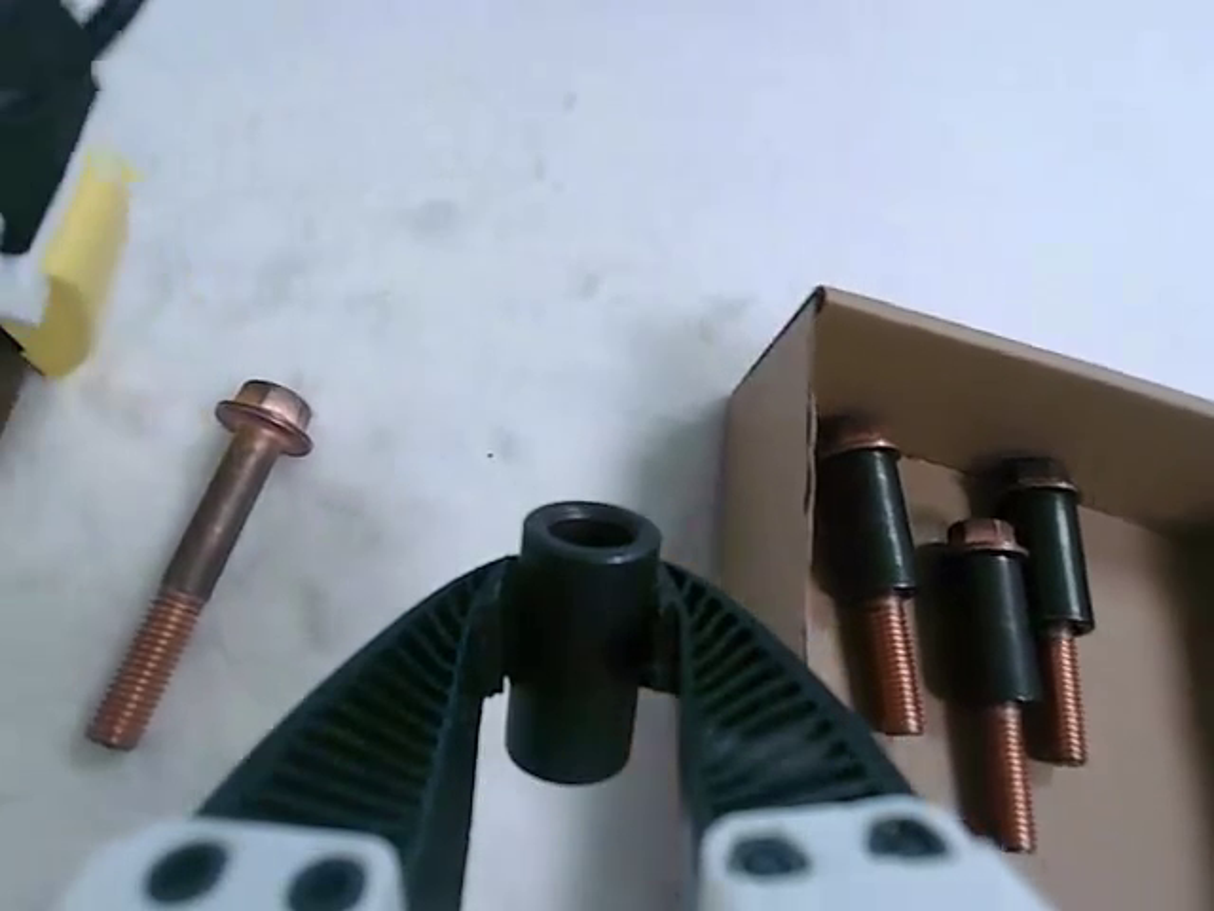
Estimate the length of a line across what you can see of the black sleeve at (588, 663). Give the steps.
True size ~ 4.2 cm
Endpoints: (588, 503), (588, 784)
Size in the image = 784 - 503 = 281 px
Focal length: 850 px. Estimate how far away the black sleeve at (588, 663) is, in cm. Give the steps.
Depth = focal length * true size / size in the image = 850 * 4.2 / 281 = 12.7 cm
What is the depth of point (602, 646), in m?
0.121
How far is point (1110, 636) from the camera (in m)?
0.227
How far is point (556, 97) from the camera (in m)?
0.258
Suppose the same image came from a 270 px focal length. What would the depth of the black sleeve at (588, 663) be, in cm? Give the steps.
Depth = focal length * true size / size in the image = 270 * 4.2 / 281 = 4.0 cm
